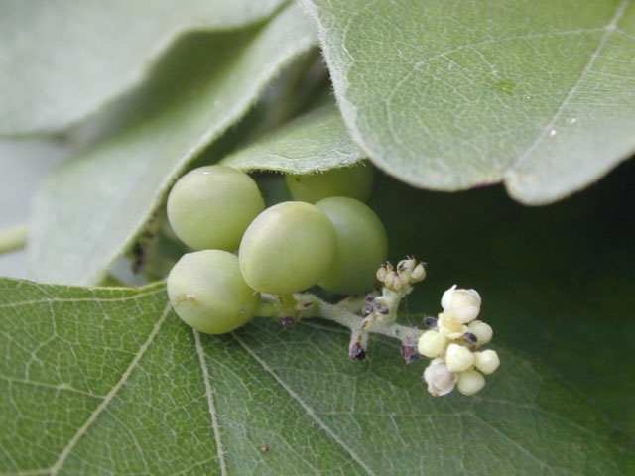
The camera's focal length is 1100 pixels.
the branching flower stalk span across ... 6 mm
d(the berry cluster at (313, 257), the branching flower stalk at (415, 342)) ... 9 mm
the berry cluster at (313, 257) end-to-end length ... 24 mm
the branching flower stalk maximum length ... 16 mm
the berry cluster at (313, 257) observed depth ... 72 mm
